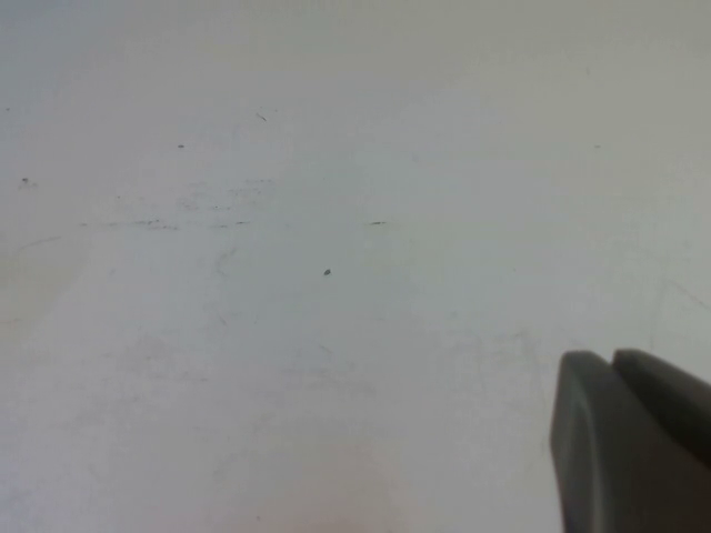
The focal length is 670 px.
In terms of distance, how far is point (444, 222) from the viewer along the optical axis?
0.419 m

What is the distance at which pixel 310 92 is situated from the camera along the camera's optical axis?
0.583 m

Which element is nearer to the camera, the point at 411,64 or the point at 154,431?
the point at 154,431

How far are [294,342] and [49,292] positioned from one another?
0.168 m

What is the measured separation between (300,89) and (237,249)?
22.3 centimetres

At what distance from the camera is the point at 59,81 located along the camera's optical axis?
666mm

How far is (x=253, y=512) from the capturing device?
28.6cm

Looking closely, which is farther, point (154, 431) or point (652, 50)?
point (652, 50)

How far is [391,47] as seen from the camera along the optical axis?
0.633m

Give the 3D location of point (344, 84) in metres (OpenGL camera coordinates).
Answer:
(-0.007, 0.170, -0.585)

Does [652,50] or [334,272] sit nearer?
[334,272]

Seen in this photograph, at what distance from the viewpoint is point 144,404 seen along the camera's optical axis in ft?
1.110

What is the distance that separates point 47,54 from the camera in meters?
0.723

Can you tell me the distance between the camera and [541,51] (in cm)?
58.2

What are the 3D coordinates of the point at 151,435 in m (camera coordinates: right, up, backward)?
(-0.096, -0.074, -0.323)

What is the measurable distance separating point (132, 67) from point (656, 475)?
696 mm

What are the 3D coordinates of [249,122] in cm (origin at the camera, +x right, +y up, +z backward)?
(-8.6, 13.1, -55.7)

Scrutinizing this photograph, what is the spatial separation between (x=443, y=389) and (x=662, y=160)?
9.22 inches

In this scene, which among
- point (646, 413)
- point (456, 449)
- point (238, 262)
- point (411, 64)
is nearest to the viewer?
point (646, 413)

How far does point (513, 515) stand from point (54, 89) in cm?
58.9

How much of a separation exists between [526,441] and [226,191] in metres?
0.281

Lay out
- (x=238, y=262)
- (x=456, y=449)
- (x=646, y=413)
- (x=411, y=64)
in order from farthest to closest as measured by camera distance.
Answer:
(x=411, y=64)
(x=238, y=262)
(x=456, y=449)
(x=646, y=413)

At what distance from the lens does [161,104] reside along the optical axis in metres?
0.600
